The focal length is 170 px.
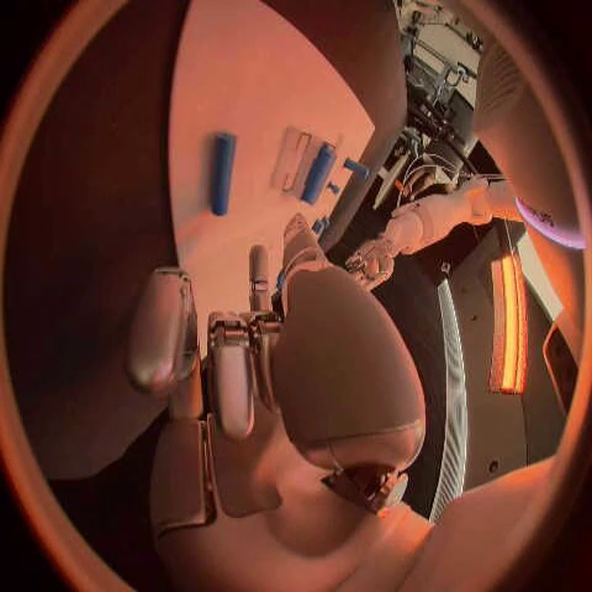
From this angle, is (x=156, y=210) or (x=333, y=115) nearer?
(x=156, y=210)

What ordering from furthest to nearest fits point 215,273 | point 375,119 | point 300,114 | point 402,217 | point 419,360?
point 419,360, point 402,217, point 375,119, point 215,273, point 300,114

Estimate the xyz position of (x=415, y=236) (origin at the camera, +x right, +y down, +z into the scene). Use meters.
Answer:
(0.342, -0.131, 0.382)

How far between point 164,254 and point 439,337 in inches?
108.05

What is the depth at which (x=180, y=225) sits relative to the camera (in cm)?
10.5

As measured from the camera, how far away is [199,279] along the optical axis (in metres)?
0.159

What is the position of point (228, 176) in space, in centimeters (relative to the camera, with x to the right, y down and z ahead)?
(-4.4, -6.5, 9.9)

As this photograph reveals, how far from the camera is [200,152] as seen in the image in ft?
0.276

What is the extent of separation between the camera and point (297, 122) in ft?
0.430

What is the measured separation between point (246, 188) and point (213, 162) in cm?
4.5

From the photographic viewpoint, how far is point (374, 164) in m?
0.456

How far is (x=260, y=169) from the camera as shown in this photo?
0.139 meters

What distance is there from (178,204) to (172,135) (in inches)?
1.57

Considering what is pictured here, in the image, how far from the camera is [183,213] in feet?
0.334

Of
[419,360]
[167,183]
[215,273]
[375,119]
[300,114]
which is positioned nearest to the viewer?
[167,183]

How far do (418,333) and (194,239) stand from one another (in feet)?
6.837

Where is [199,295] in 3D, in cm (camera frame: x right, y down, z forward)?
(-10.8, 0.1, 17.4)

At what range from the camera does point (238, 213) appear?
0.154 metres

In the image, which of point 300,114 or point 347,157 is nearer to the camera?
point 300,114

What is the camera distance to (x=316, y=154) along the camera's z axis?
16.0 cm

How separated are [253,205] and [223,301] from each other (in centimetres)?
12.3

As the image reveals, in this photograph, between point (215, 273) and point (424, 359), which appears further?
point (424, 359)

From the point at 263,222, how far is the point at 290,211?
0.186 ft
